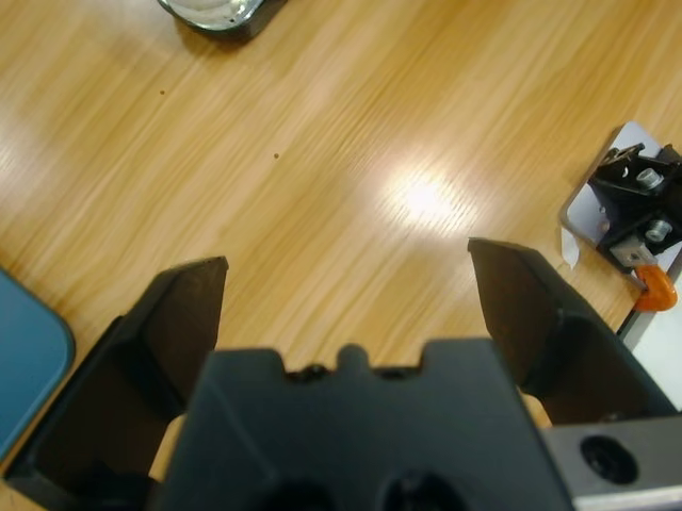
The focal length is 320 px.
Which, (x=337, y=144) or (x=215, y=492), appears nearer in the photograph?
(x=215, y=492)

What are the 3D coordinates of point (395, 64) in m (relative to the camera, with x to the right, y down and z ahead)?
(0.039, -0.175, 0.260)

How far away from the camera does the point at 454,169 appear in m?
0.27

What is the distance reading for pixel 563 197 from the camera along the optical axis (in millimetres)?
276

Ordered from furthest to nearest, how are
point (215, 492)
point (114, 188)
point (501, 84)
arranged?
1. point (501, 84)
2. point (114, 188)
3. point (215, 492)

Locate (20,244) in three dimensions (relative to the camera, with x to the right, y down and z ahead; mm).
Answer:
(-252, -25, 237)

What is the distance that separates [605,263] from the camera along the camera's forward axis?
0.28 meters

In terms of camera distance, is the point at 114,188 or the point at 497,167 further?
the point at 497,167

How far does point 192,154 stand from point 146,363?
22.0 centimetres

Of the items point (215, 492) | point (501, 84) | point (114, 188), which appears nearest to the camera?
point (215, 492)

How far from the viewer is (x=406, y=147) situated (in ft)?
0.86

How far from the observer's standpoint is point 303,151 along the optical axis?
10.05 inches

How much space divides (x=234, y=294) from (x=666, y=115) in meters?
0.42

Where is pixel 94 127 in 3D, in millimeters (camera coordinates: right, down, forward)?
(-195, -115, 240)

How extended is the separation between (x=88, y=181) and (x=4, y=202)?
6.8cm

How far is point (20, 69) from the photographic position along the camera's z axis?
232mm

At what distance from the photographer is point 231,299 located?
0.25 m

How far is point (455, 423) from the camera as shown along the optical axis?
45mm

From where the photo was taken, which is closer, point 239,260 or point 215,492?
point 215,492

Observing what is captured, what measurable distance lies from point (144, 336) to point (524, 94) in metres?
0.33

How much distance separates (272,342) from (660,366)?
358 mm

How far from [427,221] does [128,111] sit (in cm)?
25.2

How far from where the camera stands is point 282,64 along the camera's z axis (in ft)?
0.83
